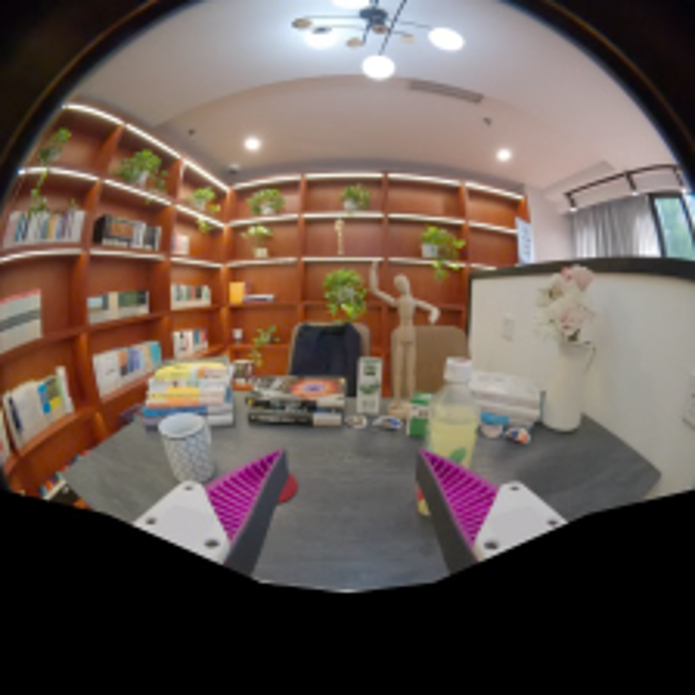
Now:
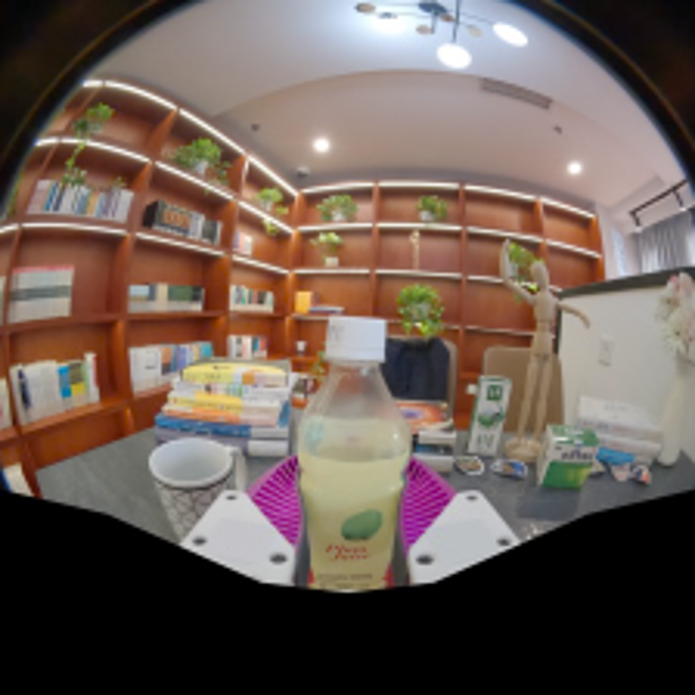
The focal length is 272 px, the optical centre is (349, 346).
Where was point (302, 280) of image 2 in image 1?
[235, 272]
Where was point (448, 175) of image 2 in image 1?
[373, 165]
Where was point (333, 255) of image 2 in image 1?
[262, 247]
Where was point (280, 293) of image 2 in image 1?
[215, 286]
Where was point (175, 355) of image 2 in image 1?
[130, 357]
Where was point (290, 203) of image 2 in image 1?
[221, 199]
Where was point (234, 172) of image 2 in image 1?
[171, 179]
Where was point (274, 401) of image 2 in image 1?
[220, 387]
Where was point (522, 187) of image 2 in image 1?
[448, 174]
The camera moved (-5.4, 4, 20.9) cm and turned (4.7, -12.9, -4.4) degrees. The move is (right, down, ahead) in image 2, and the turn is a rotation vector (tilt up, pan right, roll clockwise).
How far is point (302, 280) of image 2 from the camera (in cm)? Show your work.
Match in image 1: (235, 272)
Lens distortion: too large to triangulate
Estimated depth ≈ 266.7 cm
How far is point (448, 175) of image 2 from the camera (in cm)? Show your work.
Match in image 1: (373, 165)
Lens distortion: too large to triangulate
Estimated depth ≈ 203.4 cm
